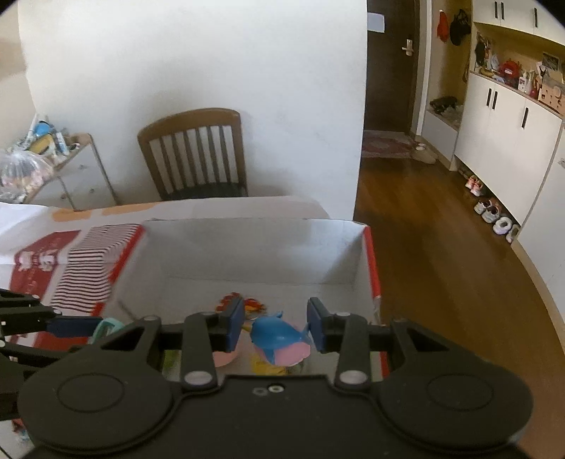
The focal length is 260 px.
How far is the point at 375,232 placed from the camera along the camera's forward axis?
1.516 metres

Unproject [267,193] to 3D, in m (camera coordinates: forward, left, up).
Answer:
(1.292, 0.044, 0.235)

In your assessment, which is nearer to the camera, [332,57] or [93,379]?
[93,379]

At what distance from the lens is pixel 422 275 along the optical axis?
125.4 centimetres

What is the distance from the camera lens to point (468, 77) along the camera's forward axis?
1.390m

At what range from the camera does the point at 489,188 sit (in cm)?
149.2

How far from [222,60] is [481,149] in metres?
1.925

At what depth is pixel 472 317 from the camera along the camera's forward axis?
3.368 feet

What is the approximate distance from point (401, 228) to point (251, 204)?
4.346 ft

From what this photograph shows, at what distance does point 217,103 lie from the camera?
3.177ft

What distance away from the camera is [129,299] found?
273 mm

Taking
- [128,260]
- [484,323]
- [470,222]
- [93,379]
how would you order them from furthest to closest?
[470,222], [484,323], [128,260], [93,379]

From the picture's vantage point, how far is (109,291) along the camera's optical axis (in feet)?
0.789

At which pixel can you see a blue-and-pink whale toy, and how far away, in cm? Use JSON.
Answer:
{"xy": [279, 339], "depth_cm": 12.9}

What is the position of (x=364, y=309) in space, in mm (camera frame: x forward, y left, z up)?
(256, -91, -71)

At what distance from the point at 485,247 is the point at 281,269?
170.6 cm

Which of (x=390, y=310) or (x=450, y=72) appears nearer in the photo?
(x=390, y=310)

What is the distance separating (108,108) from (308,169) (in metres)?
1.006
